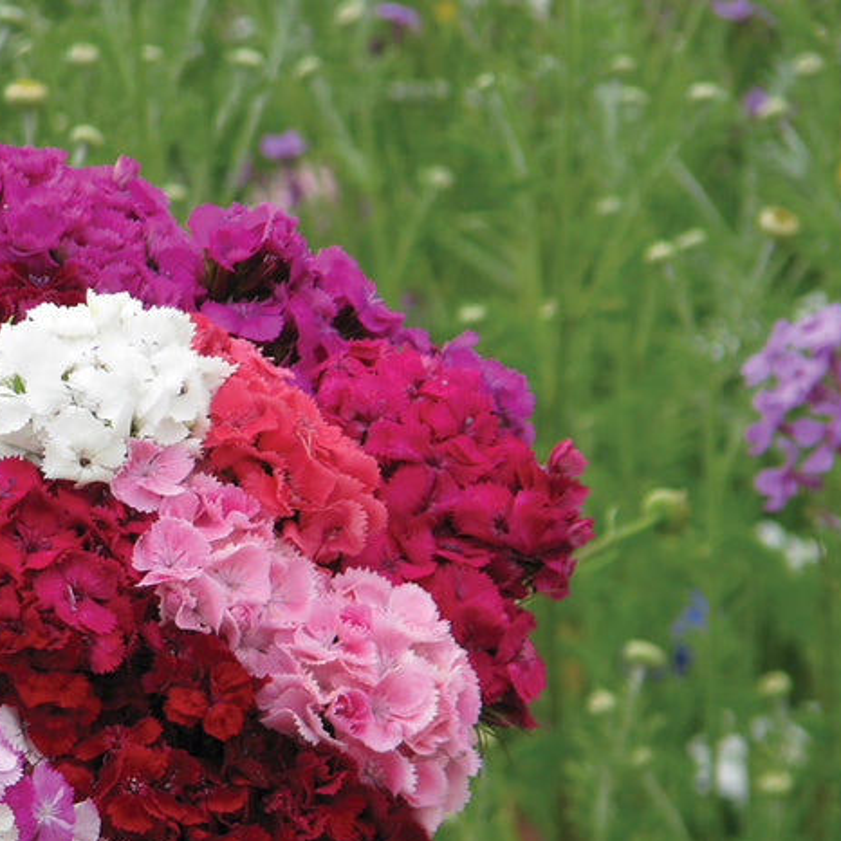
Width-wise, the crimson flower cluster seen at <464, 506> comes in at 6 cm.
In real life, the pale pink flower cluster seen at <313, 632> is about 11 cm long.
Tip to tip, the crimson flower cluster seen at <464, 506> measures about 11 cm.
